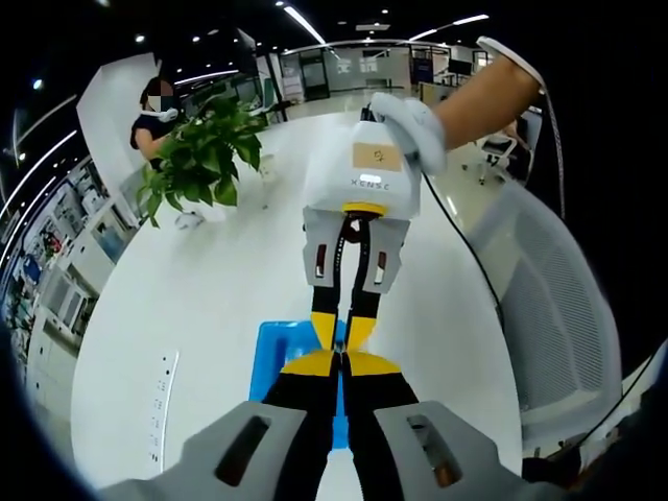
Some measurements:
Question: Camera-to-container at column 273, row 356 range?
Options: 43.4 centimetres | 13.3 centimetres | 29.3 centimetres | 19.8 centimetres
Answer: 29.3 centimetres

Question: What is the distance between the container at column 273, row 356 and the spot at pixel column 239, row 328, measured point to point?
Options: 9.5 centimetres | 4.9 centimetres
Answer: 9.5 centimetres

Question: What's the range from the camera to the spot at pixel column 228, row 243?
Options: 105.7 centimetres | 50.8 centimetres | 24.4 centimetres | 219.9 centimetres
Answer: 50.8 centimetres

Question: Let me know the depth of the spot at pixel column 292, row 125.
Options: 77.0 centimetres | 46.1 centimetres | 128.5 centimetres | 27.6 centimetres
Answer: 128.5 centimetres

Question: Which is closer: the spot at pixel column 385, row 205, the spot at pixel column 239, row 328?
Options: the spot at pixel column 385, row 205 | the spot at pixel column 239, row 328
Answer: the spot at pixel column 385, row 205

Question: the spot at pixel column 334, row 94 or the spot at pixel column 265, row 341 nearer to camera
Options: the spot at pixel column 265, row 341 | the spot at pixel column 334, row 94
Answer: the spot at pixel column 265, row 341

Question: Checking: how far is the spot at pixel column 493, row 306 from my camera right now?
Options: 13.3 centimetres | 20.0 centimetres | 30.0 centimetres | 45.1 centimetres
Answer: 30.0 centimetres

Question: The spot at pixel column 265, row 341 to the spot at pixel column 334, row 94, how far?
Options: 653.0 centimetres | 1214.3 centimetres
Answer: 653.0 centimetres

